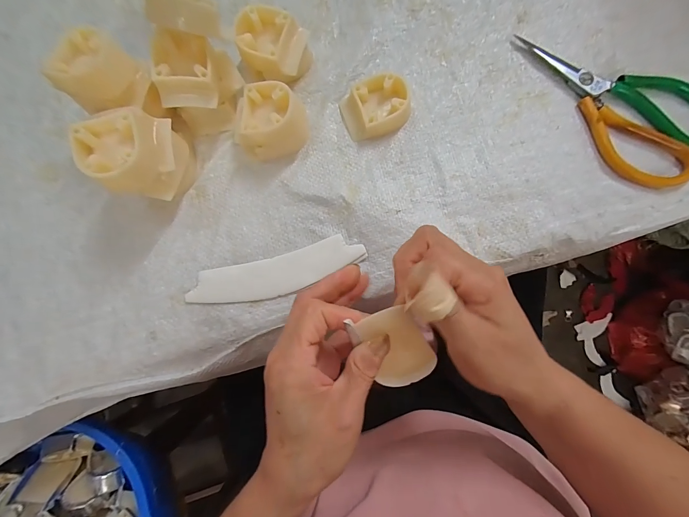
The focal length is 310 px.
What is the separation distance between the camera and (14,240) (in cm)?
28.7

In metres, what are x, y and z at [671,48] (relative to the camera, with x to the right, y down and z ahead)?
(0.305, -0.196, 0.288)

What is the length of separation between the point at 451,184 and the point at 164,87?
10.05 inches

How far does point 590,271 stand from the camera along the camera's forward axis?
0.957 metres

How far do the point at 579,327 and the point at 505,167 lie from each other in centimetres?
90.8

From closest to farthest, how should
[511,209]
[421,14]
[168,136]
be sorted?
1. [168,136]
2. [511,209]
3. [421,14]

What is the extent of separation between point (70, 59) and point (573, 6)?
1.486ft

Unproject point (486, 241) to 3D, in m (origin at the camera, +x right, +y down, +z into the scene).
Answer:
(0.125, -0.015, 0.272)

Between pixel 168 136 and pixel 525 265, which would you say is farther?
pixel 525 265

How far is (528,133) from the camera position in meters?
0.285

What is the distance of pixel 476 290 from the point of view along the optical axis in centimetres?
16.6

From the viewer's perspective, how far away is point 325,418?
166mm

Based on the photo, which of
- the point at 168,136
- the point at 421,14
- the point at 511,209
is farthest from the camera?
the point at 421,14

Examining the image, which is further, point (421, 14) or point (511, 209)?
point (421, 14)

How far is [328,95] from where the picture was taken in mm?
299

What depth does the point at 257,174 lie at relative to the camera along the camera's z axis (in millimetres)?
285

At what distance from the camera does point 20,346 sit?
265 millimetres

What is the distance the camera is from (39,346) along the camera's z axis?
0.269m

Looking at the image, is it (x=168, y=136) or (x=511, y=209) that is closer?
(x=168, y=136)

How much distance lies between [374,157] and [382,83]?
2.52 inches

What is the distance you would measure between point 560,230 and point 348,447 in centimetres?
24.7

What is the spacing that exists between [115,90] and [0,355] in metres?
0.245

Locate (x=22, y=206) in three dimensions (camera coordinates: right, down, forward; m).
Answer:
(-0.305, -0.050, 0.292)
